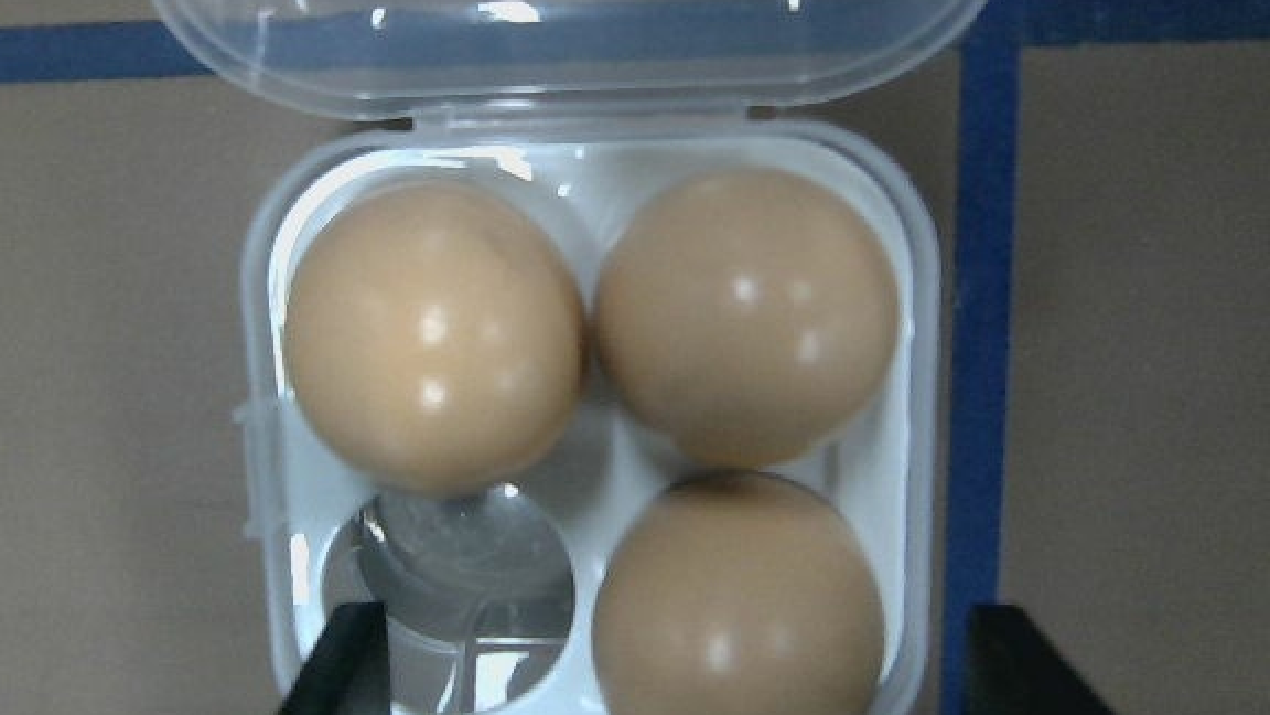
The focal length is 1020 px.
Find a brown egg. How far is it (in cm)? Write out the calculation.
Pixel: (737, 614)
Edge pixels: (594, 636), (883, 636)
Span in the image = 883 - 594 = 289 px
Actual span ≈ 4.2 cm
Depth = focal length × actual span / span in the image = 1020 × 4.2 / 289 = 14.8 cm
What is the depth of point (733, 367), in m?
0.131
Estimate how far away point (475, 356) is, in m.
0.130
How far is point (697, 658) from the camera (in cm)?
13.9
